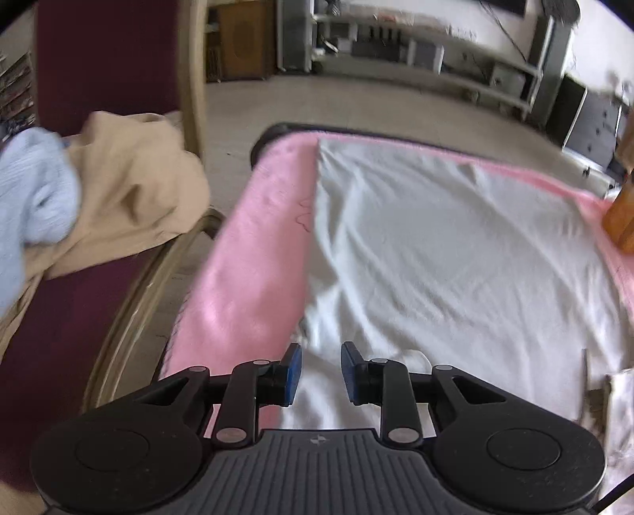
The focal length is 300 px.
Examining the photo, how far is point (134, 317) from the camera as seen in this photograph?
0.626ft

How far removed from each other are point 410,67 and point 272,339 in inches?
80.62

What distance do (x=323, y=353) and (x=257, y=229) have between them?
0.138 metres

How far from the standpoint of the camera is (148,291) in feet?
0.674

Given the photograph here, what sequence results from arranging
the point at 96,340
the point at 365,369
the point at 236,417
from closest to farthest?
the point at 236,417, the point at 365,369, the point at 96,340

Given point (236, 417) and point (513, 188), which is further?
point (513, 188)

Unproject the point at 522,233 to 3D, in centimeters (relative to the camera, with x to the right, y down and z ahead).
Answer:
(24.1, -5.6, 28.7)

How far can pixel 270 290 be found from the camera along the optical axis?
0.229 meters

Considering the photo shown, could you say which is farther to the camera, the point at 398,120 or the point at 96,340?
the point at 398,120

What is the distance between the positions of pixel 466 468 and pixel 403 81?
230.6 cm

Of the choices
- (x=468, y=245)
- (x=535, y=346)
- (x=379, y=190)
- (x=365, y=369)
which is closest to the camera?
(x=365, y=369)

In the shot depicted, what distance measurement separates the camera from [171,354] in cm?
19.2

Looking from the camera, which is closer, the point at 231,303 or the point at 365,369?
the point at 365,369

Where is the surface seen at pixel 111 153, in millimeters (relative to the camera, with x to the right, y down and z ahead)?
(-153, -94, 164)

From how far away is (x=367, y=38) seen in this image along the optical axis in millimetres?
1498

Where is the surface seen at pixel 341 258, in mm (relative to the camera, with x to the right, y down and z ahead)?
(19, -19, 250)

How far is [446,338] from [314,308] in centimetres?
10.2

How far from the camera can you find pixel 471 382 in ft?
0.269

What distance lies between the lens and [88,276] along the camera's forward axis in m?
0.171

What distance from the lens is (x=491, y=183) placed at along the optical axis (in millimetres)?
343

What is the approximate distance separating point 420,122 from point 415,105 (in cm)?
28.2

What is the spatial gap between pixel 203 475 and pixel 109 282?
0.641ft

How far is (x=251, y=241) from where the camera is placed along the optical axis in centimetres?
25.9
